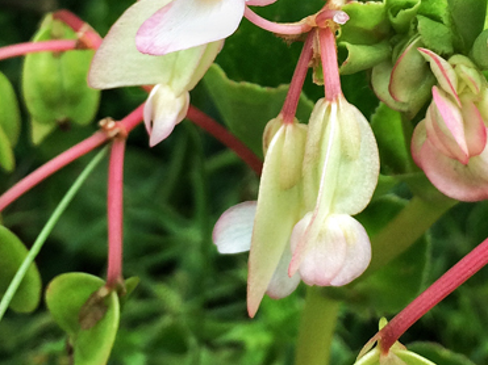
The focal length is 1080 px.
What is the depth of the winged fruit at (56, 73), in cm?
20.2
